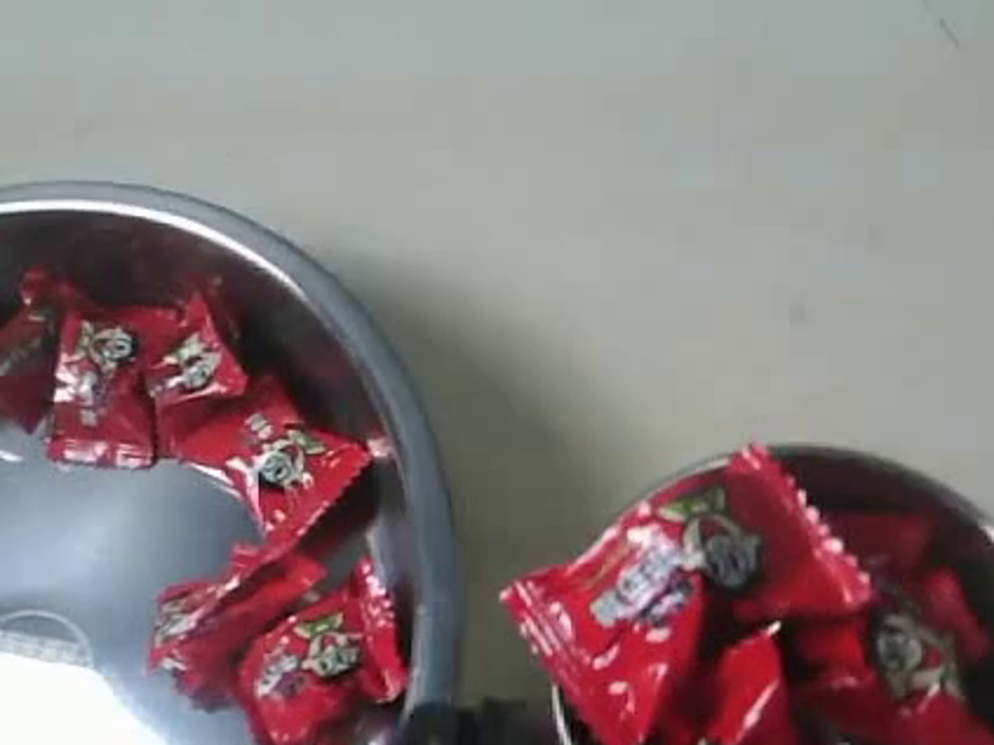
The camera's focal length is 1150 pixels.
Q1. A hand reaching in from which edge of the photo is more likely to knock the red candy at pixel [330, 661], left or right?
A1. left

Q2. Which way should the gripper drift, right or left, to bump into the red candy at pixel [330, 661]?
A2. left

